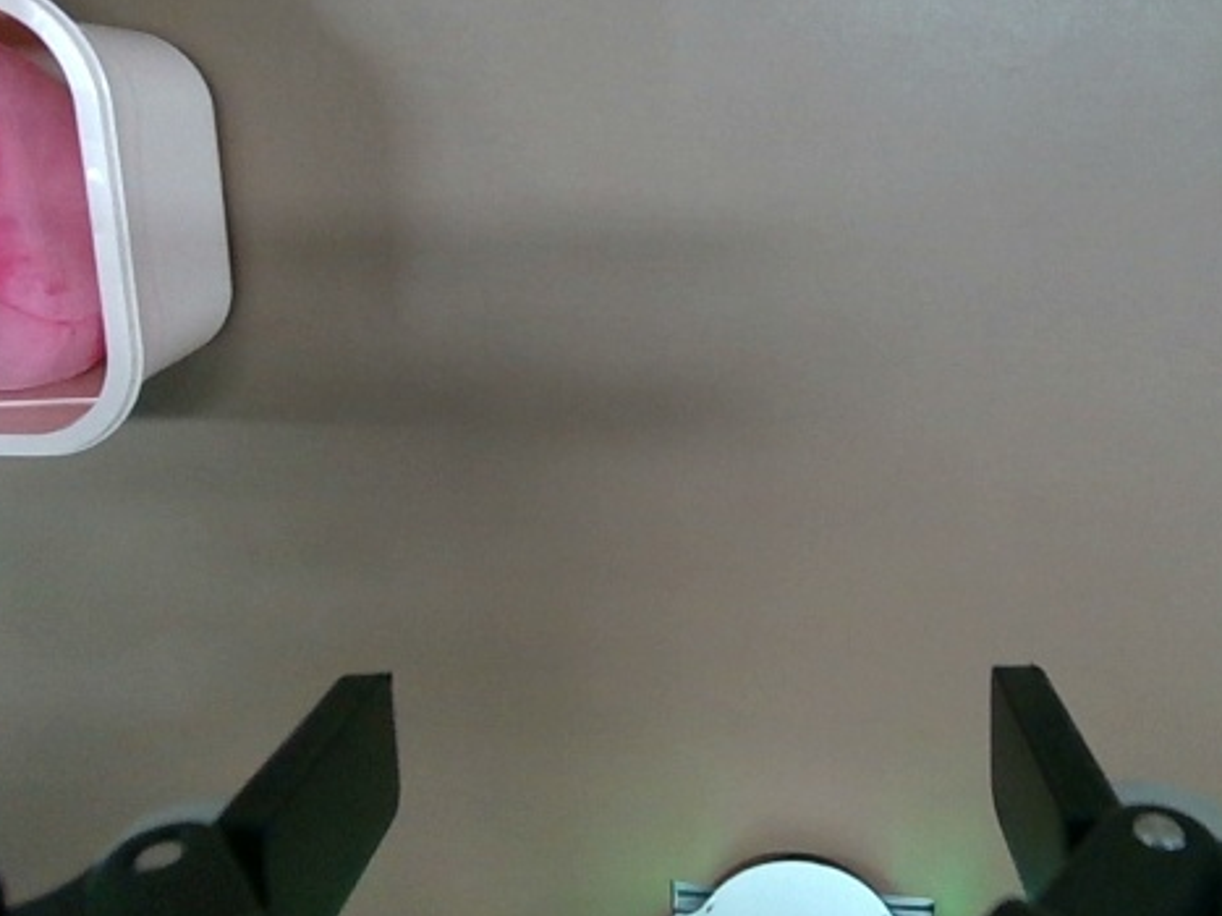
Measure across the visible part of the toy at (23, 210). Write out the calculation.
Physical size ≈ 18.1 cm
Endpoints: (13, 392), (32, 52)
Size in the image = sqrt((32 - 13)^2 + (392 - 52)^2) = 341 px
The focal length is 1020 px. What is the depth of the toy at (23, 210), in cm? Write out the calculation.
Distance from the camera = focal length * physical size / size in the image = 1020 * 18.1 / 341 = 54.1 cm
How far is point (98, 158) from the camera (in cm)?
47.0
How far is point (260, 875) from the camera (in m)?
0.113
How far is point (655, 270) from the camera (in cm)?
61.9
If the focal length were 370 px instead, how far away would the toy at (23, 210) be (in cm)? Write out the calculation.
Distance from the camera = focal length * physical size / size in the image = 370 * 18.1 / 341 = 19.6 cm
